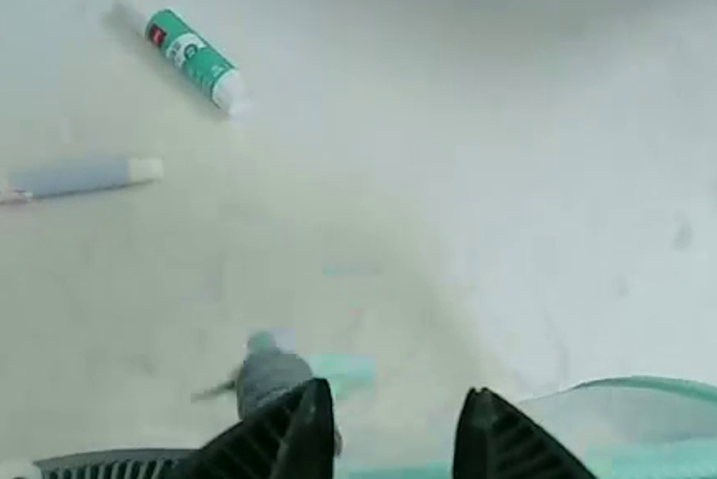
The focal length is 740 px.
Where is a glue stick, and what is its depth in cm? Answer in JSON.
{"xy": [186, 60], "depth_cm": 35.8}
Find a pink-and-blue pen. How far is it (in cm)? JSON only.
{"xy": [4, 190], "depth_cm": 34.2}
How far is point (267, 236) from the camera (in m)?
0.356
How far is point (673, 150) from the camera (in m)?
0.381
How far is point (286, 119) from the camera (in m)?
0.372
